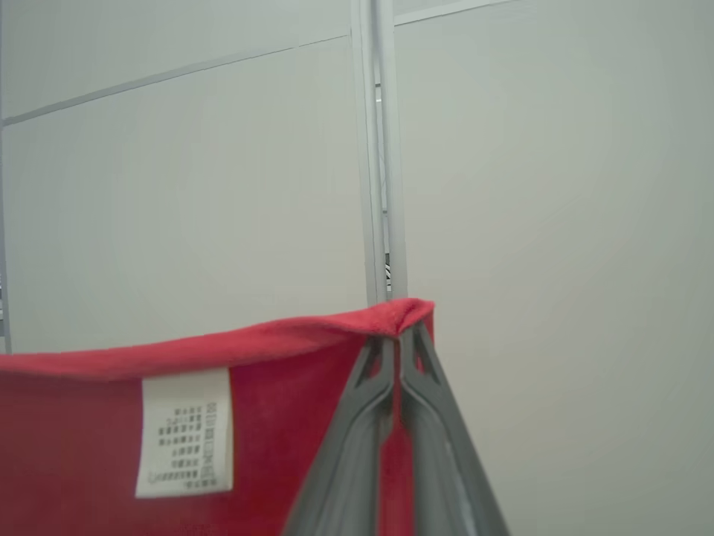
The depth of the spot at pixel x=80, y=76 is 38 in.
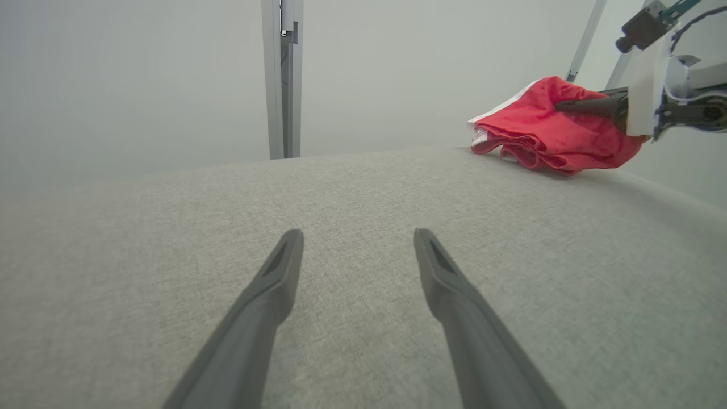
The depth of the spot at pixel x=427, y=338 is 4 in.
